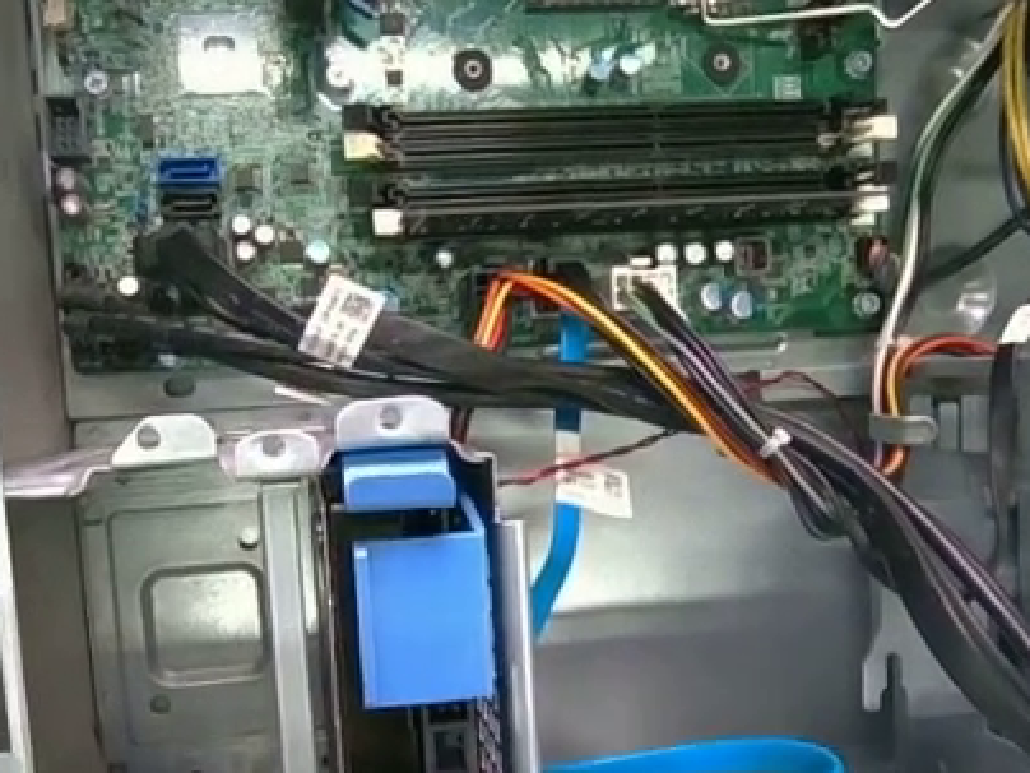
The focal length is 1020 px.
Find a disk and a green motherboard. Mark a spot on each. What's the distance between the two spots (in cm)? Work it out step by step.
Disk: at (424, 595), depth ≈ 15.8 cm
Green motherboard: at (638, 82), depth ≈ 29.7 cm
Offset in the image plane ≈ 14.8 cm
Depth offset = 29.7 - 15.8 = 13.9 cm
Distance = sqrt(offset in the image plane^2 + depth offset^2) = sqrt(14.8^2 + 13.9^2) = 20.3 cm
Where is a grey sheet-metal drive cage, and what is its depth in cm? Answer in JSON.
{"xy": [192, 616], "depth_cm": 30.6}
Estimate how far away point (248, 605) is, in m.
0.308
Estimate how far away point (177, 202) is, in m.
0.277
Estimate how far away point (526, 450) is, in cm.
26.8
